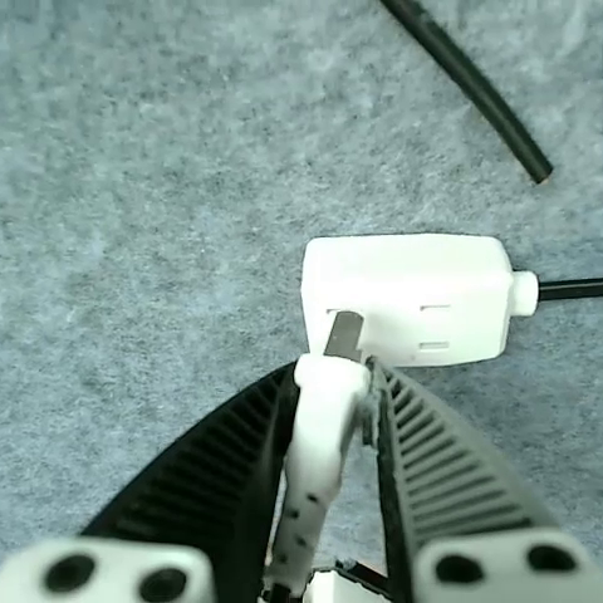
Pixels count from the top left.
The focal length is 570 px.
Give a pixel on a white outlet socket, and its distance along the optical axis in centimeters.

<410, 300>, 13.2 centimetres

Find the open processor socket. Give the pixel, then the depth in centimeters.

I'd need a view that shows the open processor socket, and this one doesn't.

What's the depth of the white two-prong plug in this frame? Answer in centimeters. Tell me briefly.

Approximately 11.5 centimetres.

